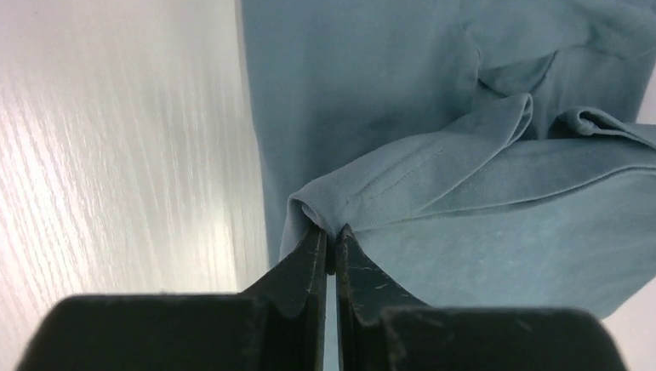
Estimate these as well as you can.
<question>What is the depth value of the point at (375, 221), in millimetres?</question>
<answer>148mm</answer>
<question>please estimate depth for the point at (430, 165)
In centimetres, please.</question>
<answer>15cm</answer>
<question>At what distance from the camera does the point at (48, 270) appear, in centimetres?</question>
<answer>18cm</answer>
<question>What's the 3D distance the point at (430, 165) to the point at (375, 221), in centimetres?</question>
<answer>3cm</answer>
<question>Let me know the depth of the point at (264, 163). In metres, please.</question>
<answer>0.19m</answer>
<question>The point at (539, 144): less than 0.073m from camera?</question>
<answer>Nope</answer>
